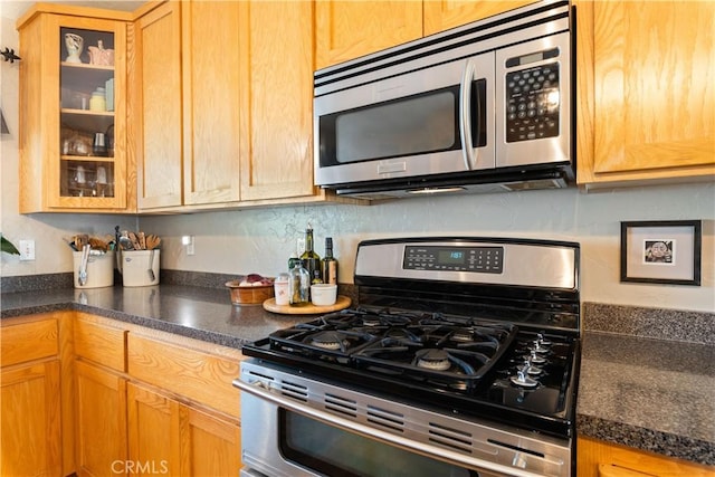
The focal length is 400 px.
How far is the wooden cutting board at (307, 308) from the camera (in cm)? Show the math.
Opposite edges: (262, 308), (351, 304)
Physical size ≈ 33.4 cm
Apparent size = √((351 - 262)² + (308 - 304)²) = 89 px
Distance from the camera = focal length × physical size / apparent size = 400 × 33.4 / 89 = 150.1 cm
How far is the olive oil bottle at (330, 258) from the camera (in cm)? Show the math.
Opposite edges: (330, 237), (330, 284)
Physical size ≈ 19.9 cm
Apparent size = 284 - 237 = 47 px
Distance from the camera = focal length × physical size / apparent size = 400 × 19.9 / 47 = 169.4 cm
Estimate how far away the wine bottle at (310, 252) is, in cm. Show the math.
Opposite edges: (306, 228), (320, 282)
Physical size ≈ 23.8 cm
Apparent size = √((320 - 306)² + (282 - 228)²) = 56 px
Distance from the camera = focal length × physical size / apparent size = 400 × 23.8 / 56 = 170.0 cm
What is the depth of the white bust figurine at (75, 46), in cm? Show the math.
Opposite edges: (74, 33), (74, 63)
Physical size ≈ 15.8 cm
Apparent size = 63 - 33 = 30 px
Distance from the camera = focal length × physical size / apparent size = 400 × 15.8 / 30 = 210.7 cm
